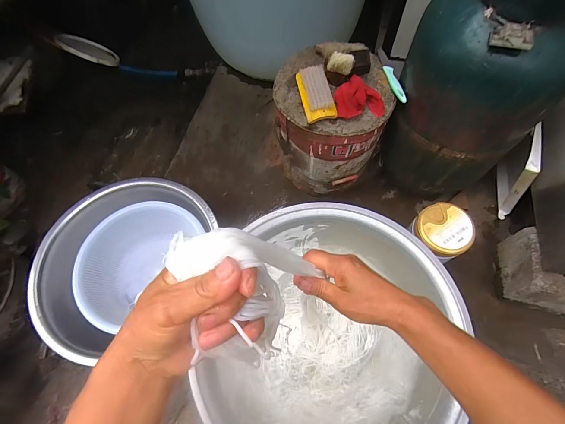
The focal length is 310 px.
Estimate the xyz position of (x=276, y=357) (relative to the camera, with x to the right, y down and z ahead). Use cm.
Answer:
(-1.3, 30.4, 64.8)

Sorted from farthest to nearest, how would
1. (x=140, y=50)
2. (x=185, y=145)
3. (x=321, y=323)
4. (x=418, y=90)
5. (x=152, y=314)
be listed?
(x=140, y=50)
(x=185, y=145)
(x=321, y=323)
(x=418, y=90)
(x=152, y=314)

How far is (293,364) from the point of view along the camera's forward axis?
64.1cm

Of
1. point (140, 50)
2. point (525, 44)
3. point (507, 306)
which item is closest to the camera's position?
point (525, 44)

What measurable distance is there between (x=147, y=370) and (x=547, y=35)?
24.86 inches

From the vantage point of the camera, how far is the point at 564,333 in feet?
2.315

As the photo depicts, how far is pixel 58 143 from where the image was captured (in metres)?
1.335

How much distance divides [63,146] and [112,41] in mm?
522

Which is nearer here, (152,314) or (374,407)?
(152,314)

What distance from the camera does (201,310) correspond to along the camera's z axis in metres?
0.200

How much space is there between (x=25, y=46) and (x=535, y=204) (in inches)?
67.25

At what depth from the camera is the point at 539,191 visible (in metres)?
0.666

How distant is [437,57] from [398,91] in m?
0.111

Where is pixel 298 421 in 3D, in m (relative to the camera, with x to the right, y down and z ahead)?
(0.032, 0.428, 0.633)

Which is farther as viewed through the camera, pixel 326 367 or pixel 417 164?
pixel 417 164

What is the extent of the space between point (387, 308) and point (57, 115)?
5.126 feet

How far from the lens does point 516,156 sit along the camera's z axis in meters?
0.795

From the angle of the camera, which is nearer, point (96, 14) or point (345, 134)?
point (345, 134)

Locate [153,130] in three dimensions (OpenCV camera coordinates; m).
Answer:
(-0.483, -0.305, 1.159)

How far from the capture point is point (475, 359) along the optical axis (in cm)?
26.7

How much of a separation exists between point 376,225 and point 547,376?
503 mm

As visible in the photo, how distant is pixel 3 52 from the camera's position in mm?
1141

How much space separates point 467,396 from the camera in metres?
0.265
